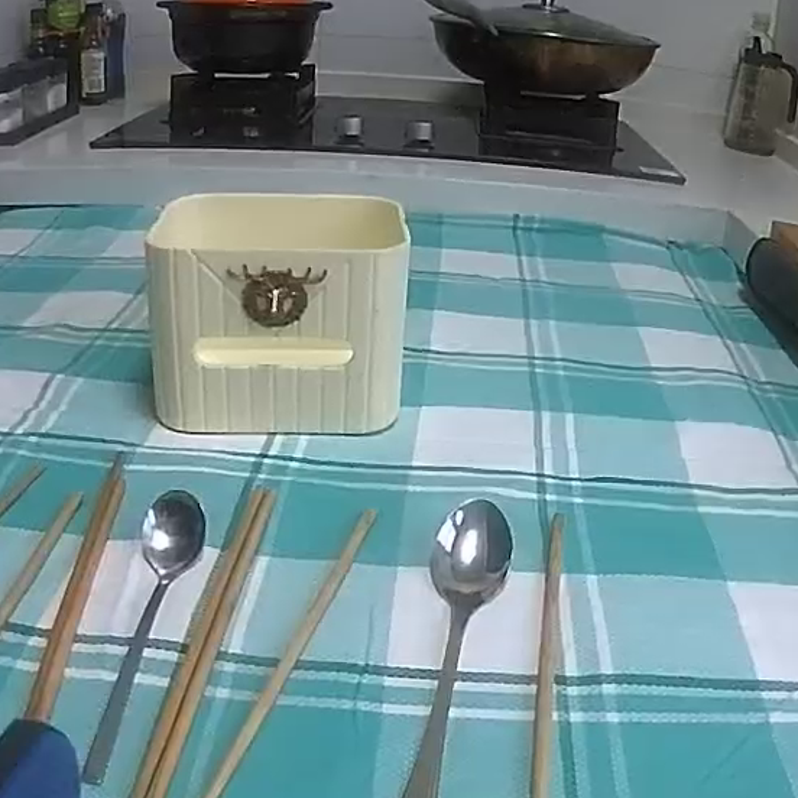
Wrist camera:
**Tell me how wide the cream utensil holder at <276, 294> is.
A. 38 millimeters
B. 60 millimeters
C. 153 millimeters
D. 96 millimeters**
C

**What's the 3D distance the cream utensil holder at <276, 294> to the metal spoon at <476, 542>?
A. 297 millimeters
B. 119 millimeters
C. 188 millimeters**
C

